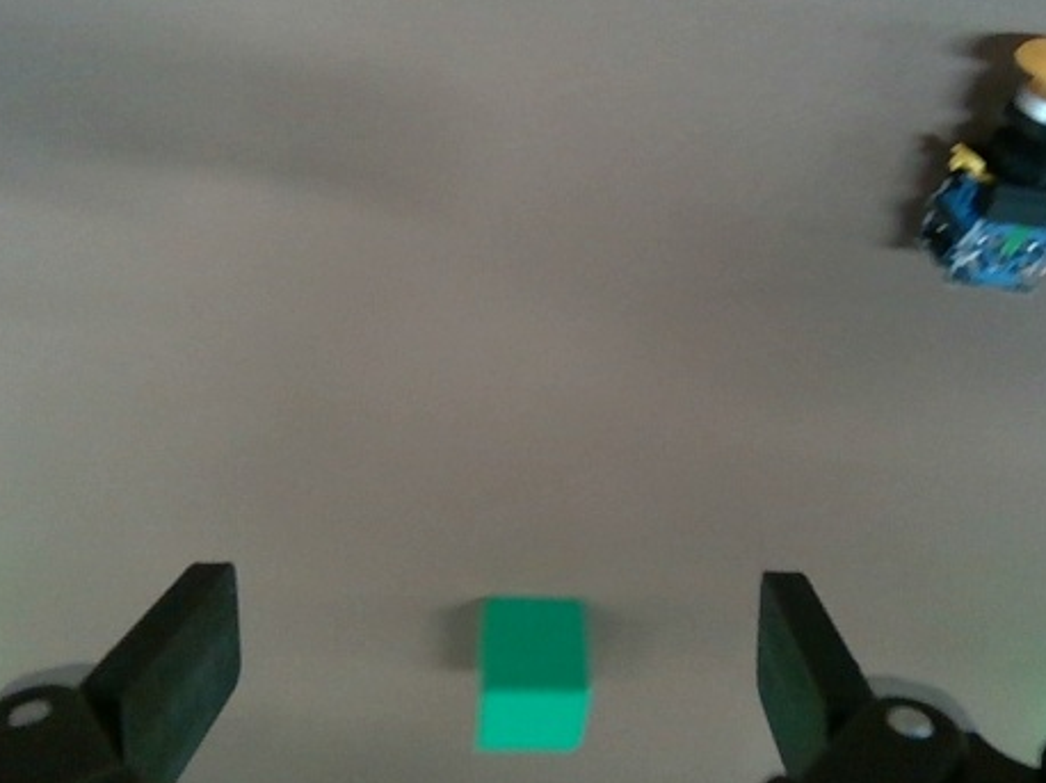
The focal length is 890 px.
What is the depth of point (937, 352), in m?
0.355
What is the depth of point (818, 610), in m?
0.135
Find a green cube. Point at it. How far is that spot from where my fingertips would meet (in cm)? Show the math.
Where the fingertips would meet: at (499, 620), depth ~ 16.4 cm
Green cube: at (535, 640), depth ~ 41.5 cm
Forward = object depth - fingertip depth = 41.5 - 16.4 = 25.1 cm
Right of the fingertips ~ 0.1 cm
Down from the fingertips ~ 10.4 cm
Straight-line distance = sqrt(forward**2 + right**2 + down**2) = sqrt(25.1**2 + 0.1**2 + 10.4**2) = 27.2 cm
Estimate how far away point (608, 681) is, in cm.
47.4
